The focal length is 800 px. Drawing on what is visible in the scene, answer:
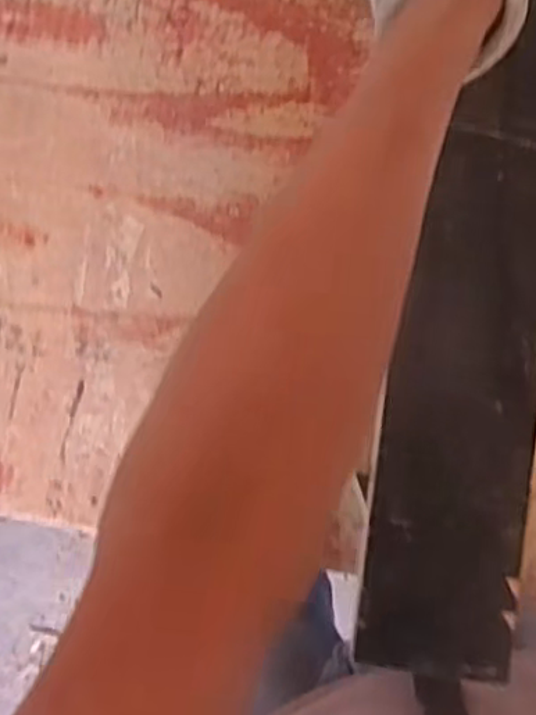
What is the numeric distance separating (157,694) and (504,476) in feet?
0.783

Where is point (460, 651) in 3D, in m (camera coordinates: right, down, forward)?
(0.098, 0.148, 0.433)

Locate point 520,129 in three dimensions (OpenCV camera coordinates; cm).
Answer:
(13.3, -12.1, 40.9)

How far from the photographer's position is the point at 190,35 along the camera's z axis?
0.796m

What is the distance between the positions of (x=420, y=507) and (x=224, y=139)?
497 mm

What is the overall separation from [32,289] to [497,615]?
563 millimetres

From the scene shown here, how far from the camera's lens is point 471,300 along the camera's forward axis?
417mm

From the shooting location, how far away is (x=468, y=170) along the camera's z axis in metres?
0.413

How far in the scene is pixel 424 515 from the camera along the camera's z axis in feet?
1.414

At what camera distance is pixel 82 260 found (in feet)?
2.655

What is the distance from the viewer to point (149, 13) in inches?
31.27

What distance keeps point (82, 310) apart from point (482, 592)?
1.702 ft

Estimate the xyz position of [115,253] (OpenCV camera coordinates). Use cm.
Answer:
(-15.7, -11.0, 81.0)

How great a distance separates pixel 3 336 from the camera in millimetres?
815

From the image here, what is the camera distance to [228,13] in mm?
796

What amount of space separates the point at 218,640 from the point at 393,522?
194 millimetres

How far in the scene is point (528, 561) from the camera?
2.690 feet
